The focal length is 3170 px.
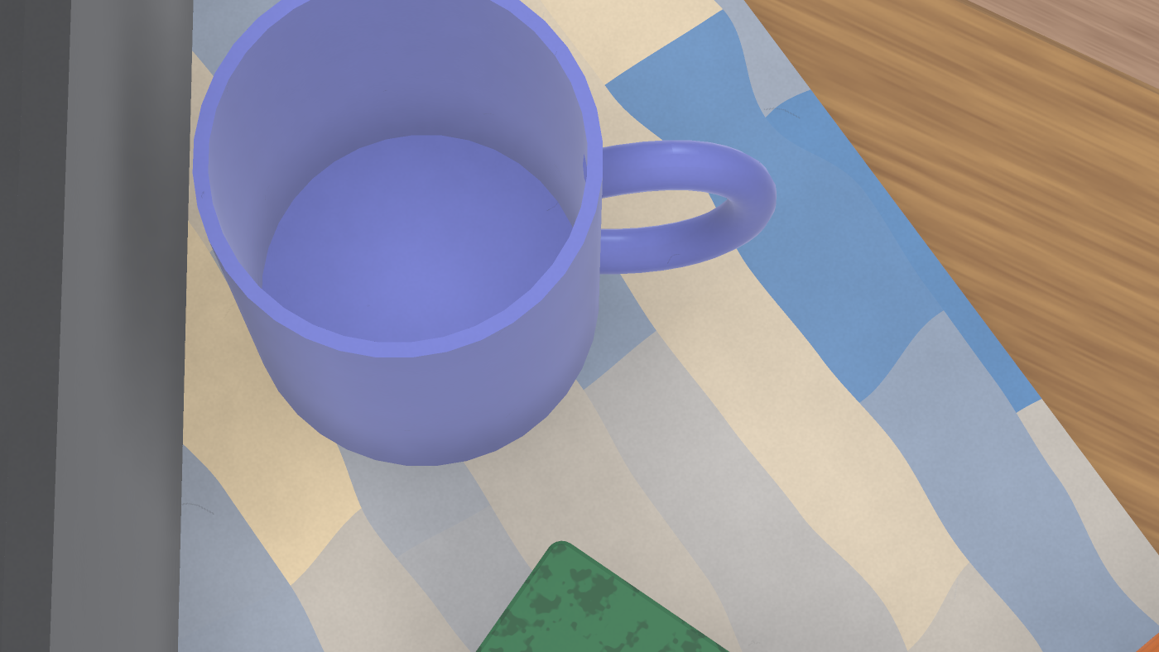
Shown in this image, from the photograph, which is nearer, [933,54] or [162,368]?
[162,368]

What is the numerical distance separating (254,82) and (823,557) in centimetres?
17.1

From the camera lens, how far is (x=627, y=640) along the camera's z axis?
2.180 feet

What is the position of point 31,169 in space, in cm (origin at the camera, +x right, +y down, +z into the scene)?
(-9.5, -2.7, 54.7)

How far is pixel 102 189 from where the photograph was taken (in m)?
0.590

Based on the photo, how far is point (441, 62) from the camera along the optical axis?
0.668 metres

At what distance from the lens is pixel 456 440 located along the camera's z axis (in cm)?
68.5

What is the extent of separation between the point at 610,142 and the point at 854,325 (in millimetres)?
70

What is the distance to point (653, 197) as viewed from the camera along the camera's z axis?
0.723 meters

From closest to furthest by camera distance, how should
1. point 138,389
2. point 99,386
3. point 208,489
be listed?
1. point 99,386
2. point 138,389
3. point 208,489

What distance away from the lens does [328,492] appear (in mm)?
707

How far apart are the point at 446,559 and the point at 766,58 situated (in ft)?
0.451

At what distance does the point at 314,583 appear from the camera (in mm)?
702

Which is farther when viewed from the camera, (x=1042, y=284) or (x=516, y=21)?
(x=1042, y=284)

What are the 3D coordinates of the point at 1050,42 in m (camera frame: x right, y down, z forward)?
(0.109, -0.066, 0.734)

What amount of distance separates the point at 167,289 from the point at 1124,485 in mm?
217

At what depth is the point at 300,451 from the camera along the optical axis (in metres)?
0.709
